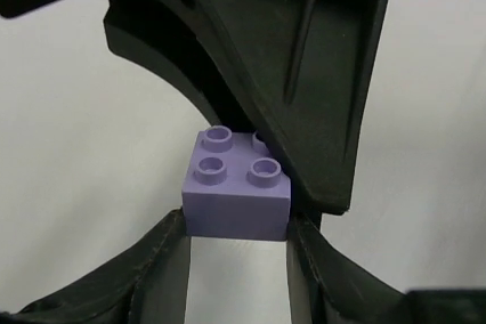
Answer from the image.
Q: How far should the jaws open to grab the purple brick (cm)? Number only.
A: 3
